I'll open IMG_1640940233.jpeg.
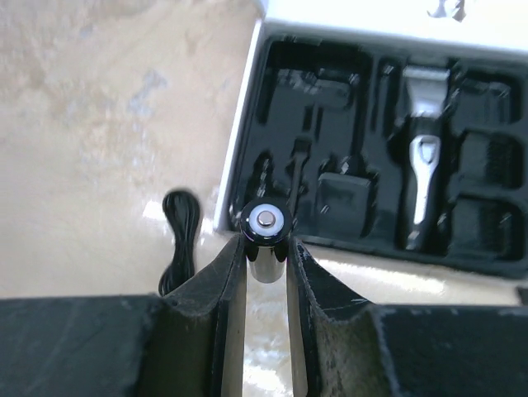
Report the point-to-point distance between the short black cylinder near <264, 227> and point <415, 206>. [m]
0.210 m
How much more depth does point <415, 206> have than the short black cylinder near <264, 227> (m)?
0.167 m
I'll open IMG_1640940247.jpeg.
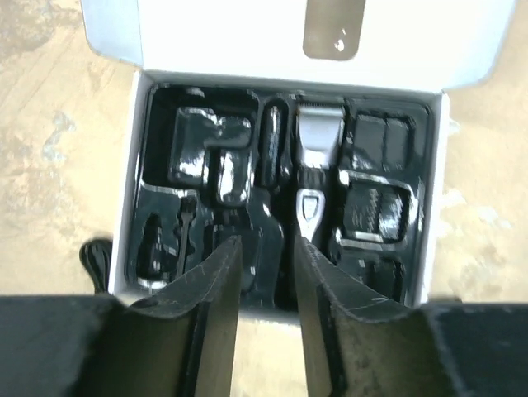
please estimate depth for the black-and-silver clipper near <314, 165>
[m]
0.284 m
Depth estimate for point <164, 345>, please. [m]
0.049 m
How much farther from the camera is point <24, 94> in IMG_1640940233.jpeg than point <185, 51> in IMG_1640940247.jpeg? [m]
0.095 m
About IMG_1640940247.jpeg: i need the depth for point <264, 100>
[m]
0.289 m
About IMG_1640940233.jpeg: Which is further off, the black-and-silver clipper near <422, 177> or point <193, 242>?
point <193, 242>
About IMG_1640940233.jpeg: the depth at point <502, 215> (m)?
0.275 m
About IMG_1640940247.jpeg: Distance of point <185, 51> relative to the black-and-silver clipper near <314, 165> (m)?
0.147 m
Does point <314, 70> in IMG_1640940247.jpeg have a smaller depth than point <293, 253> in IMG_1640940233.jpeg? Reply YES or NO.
NO
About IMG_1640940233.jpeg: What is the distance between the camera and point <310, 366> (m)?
0.065 m
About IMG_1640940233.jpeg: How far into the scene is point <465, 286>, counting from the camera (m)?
0.307 m
